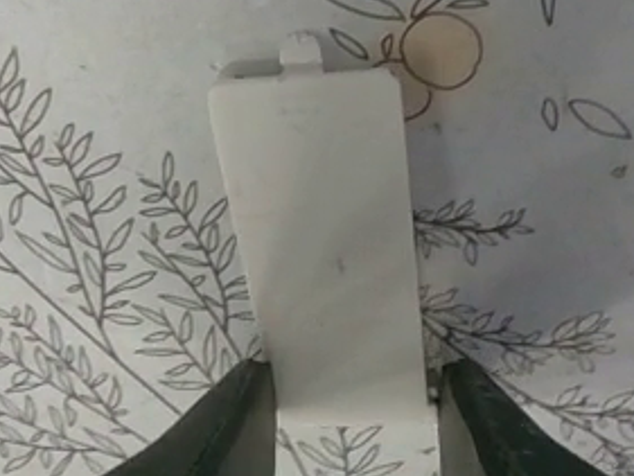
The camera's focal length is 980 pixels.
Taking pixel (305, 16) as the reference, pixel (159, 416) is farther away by 45 mm.
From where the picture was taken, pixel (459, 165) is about 127 mm away.
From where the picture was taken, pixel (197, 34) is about 120 mm away.
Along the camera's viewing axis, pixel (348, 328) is 140 mm out.
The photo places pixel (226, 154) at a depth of 125 mm.
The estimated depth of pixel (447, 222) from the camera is 133 mm.
